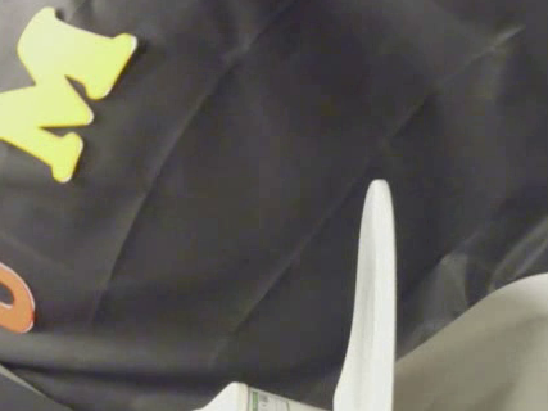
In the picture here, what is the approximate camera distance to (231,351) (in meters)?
1.140

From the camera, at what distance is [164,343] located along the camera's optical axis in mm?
1120

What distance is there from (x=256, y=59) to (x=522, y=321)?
28.58 inches

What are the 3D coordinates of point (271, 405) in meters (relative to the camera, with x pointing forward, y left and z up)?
(0.535, 0.018, -0.324)

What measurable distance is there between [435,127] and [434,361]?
61.5cm

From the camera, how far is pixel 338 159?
906mm

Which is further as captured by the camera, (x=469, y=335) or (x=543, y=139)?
(x=543, y=139)

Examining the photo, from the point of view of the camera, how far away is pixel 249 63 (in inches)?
31.91

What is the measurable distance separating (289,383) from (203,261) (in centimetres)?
55.6

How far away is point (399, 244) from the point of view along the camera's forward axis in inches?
39.19

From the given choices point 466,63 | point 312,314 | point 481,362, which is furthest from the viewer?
point 312,314

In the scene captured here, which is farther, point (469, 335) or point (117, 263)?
point (117, 263)

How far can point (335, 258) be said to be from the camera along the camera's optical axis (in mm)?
1014

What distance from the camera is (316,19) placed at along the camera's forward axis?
2.516 ft

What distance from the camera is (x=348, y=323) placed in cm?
109.7

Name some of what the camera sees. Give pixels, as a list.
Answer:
- toilet lid [370,329]

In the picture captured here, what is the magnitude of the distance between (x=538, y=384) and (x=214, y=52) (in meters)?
0.871

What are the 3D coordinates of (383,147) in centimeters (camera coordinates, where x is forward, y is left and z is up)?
(89.2, -23.2, 15.3)
